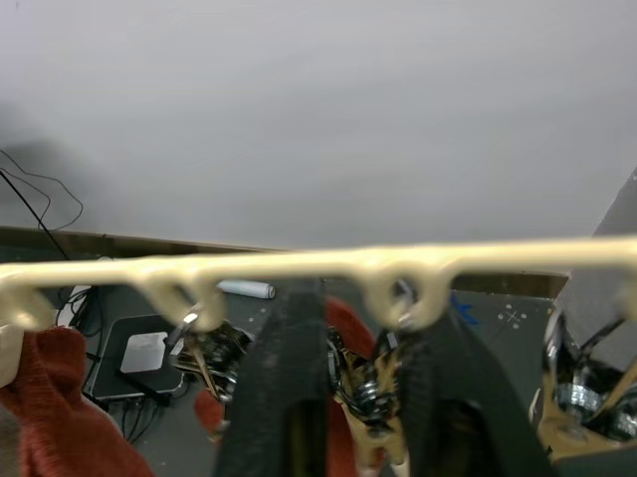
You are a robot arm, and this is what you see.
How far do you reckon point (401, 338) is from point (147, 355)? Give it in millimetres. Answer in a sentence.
A straight line from point (401, 338) to point (147, 355) would be 1019 mm long.
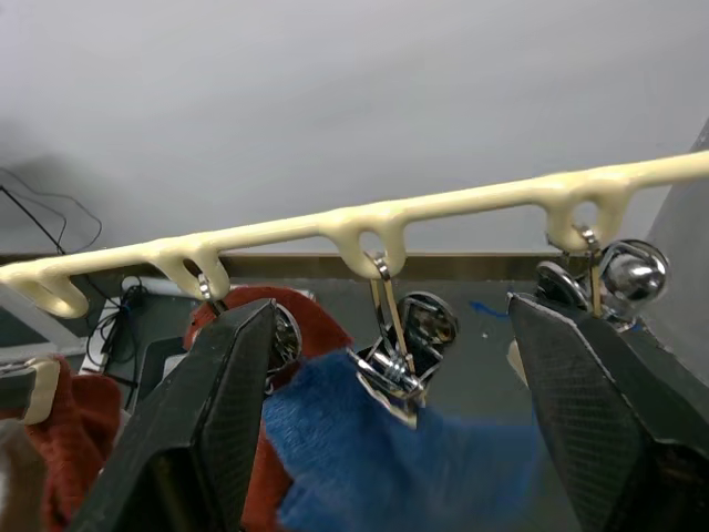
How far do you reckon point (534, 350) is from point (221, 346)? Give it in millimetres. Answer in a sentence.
A straight line from point (534, 350) to point (221, 346) would be 67 mm long.
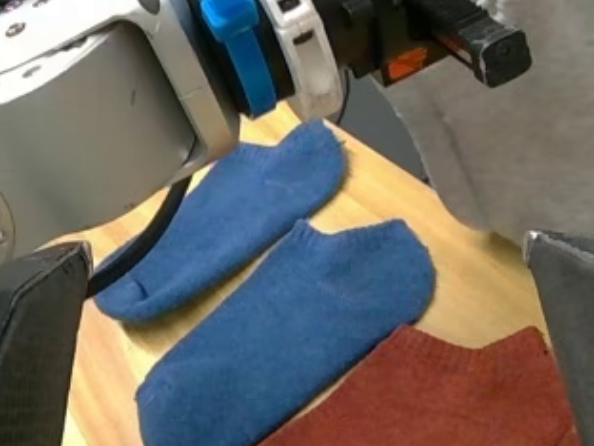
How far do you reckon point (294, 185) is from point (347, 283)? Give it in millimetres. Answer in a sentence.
A straight line from point (294, 185) to point (347, 283) would be 84 mm long.
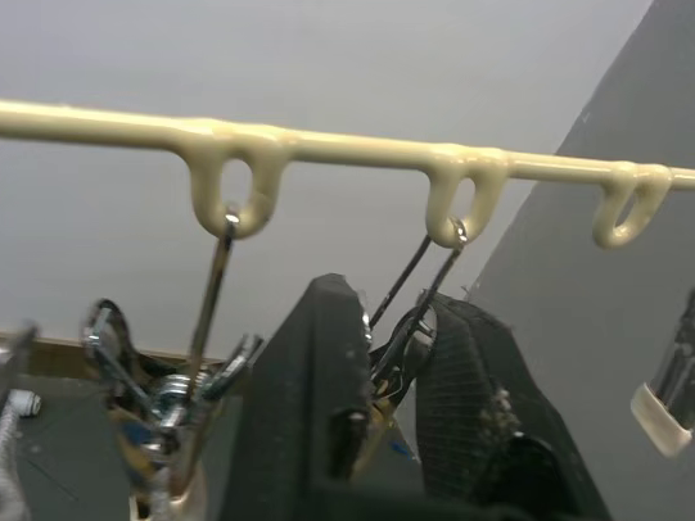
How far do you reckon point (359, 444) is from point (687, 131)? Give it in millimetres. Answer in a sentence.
A straight line from point (359, 444) to point (687, 131) would be 831 mm long.
